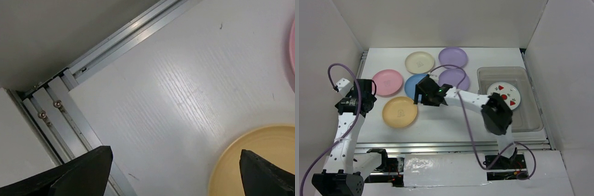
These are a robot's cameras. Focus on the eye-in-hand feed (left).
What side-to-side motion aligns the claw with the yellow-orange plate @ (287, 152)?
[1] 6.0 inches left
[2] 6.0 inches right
2
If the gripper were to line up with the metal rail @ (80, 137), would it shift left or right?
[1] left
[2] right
1
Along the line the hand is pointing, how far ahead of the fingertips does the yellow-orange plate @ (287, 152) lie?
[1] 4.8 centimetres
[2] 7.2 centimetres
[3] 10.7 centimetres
3
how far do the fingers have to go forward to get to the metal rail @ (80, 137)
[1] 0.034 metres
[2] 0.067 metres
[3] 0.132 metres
3
